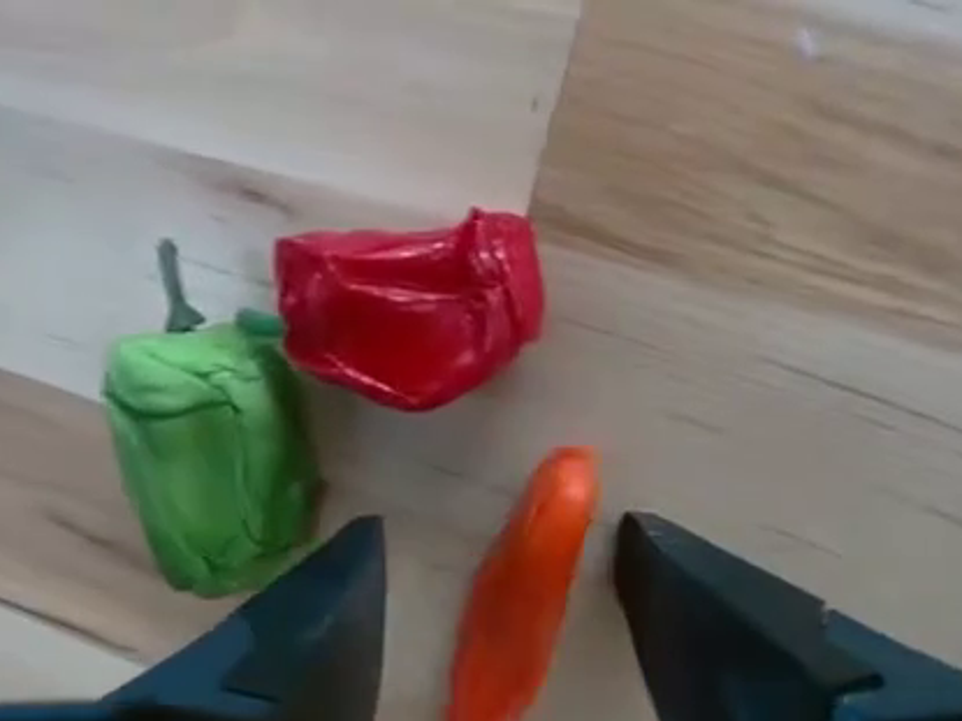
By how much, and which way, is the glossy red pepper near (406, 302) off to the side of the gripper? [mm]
15 mm left
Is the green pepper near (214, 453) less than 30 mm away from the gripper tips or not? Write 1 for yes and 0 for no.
0
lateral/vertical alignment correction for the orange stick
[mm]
3 mm left, then 6 mm down
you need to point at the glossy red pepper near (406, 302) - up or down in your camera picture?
Up
